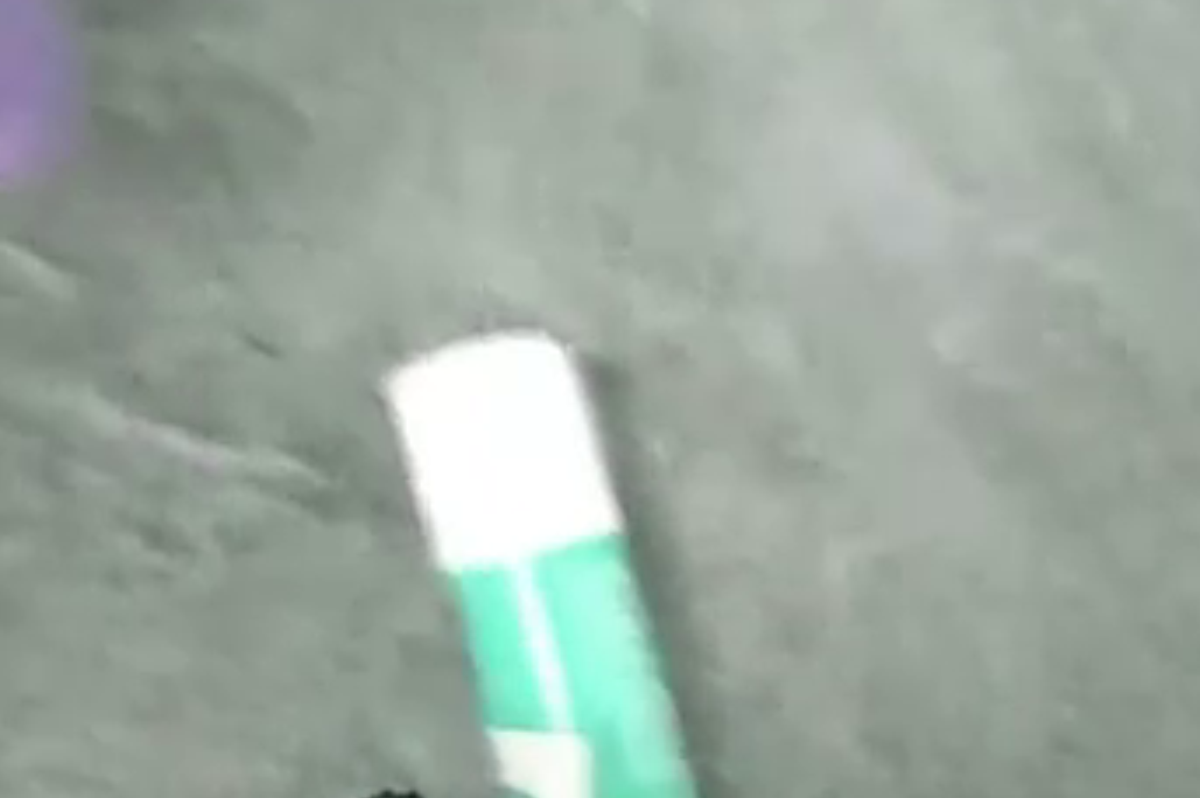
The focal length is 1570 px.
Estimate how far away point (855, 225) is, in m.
0.193
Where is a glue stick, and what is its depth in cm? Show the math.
Pixel: (495, 414)
Endpoints: (496, 755), (671, 706)
Apparent size = √((671 - 496)² + (755 - 706)²) = 182 px
True size ≈ 2.0 cm
Distance from the camera = focal length · true size / apparent size = 1570 · 2.0 / 182 = 17.3 cm
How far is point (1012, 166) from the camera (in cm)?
19.6
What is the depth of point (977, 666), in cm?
18.8
